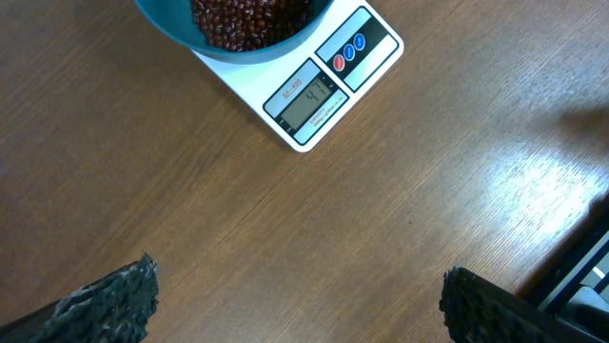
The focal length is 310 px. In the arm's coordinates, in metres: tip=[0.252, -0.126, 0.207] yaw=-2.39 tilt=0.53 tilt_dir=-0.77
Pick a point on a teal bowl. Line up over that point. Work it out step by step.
Teal bowl: pixel (167, 13)
Where the gripper would land: (309, 221)
Offset right in the picture ≈ -0.118 m
Offset up in the picture ≈ 0.176 m
Picture right, in the arm's axes = (cos(yaw), sin(yaw)) = (cos(-2.39), sin(-2.39)) = (-0.731, -0.683)
Picture up, in the arm's axes = (-sin(yaw), cos(yaw)) = (0.683, -0.731)
Move = offset right * picture right + offset up * picture up = -0.118 * (-0.731, -0.683) + 0.176 * (0.683, -0.731) = (0.206, -0.048) m
New position = tip + move = (0.252, -0.126) + (0.206, -0.048) = (0.458, -0.174) m
Distance to move = sqrt(0.206^2 + (-0.048)^2) = 0.212 m
Lined up before moving (within 0.02 m)? 0.212 >= 0.02, so no
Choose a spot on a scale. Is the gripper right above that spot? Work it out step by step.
Scale: pixel (301, 90)
Where the gripper would land: (309, 221)
Offset right in the picture ≈ -0.009 m
Offset up in the picture ≈ 0.128 m
Picture right, in the arm's axes = (cos(yaw), sin(yaw)) = (cos(-2.39), sin(-2.39)) = (-0.731, -0.683)
Picture up, in the arm's axes = (-sin(yaw), cos(yaw)) = (0.683, -0.731)
Move = offset right * picture right + offset up * picture up = -0.009 * (-0.731, -0.683) + 0.128 * (0.683, -0.731) = (0.094, -0.087) m
New position = tip + move = (0.252, -0.126) + (0.094, -0.087) = (0.346, -0.213) m
Distance to move = sqrt(0.094^2 + (-0.087)^2) = 0.128 m
Lined up (within 0.02 m)? 0.128 >= 0.02, so no
